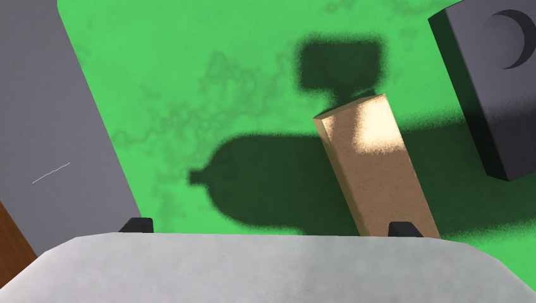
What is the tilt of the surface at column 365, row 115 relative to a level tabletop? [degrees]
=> 0
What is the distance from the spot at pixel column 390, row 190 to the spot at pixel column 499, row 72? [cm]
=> 9
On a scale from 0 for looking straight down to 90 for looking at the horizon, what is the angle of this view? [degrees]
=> 7
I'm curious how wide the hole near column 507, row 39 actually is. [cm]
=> 3
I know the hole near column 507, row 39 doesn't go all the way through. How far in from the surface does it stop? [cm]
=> 1
